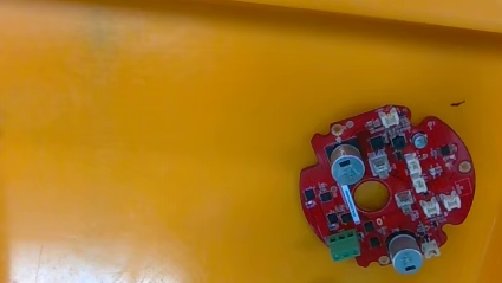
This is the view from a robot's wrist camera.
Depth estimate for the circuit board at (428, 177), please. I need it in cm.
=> 24.1 centimetres.
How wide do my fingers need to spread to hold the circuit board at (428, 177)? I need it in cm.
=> 9.0 centimetres.
